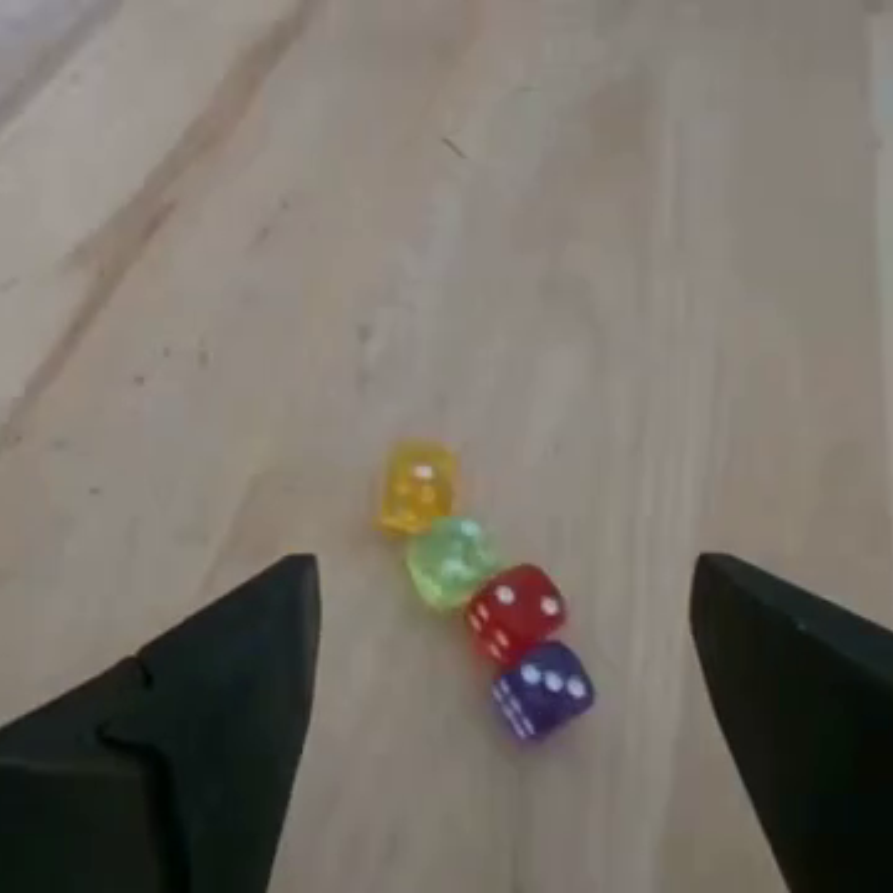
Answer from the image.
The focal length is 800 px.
(1) To grasp the tiny yellow-orange die, what opening width is needed? I need it in millimetres.
Solution: Best guess: 14 mm.
(2) Tell me the distance between the camera and the tiny yellow-orange die. I need it in millimetres.
Solution: Looks like 158 mm.
